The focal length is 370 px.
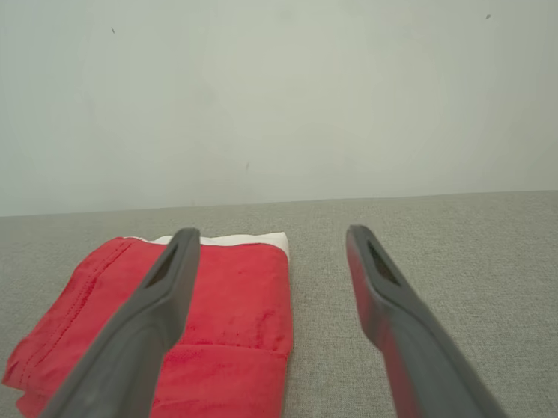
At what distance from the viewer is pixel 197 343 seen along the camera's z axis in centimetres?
22.6

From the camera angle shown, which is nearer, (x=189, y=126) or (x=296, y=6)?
(x=296, y=6)

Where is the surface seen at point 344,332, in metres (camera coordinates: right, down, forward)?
(0.047, 0.089, 0.257)

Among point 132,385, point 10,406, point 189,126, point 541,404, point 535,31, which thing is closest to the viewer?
point 132,385

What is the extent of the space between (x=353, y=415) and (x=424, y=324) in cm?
15.8

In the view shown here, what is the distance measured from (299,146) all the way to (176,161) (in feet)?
0.754

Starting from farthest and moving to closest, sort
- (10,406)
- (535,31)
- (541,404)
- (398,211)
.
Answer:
(535,31)
(398,211)
(10,406)
(541,404)

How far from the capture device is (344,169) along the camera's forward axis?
0.634 meters

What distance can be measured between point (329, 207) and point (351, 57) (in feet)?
0.850

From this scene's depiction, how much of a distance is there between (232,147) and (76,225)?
281mm

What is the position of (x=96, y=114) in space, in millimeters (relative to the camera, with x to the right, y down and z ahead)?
(-329, -171, 666)

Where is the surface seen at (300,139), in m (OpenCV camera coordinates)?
(0.036, -0.118, 0.625)

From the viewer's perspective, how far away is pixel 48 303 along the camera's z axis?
32.5cm

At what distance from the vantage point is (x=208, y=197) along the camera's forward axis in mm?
696

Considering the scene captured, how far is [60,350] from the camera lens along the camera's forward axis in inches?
8.59

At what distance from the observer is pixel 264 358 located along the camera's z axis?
0.704 feet

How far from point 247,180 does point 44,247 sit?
341mm

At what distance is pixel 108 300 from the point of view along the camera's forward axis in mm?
253

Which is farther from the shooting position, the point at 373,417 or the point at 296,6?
the point at 296,6

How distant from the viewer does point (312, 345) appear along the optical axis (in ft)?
0.818

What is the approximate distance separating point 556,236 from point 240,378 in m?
0.331

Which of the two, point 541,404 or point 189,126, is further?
point 189,126

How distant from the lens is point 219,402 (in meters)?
0.191
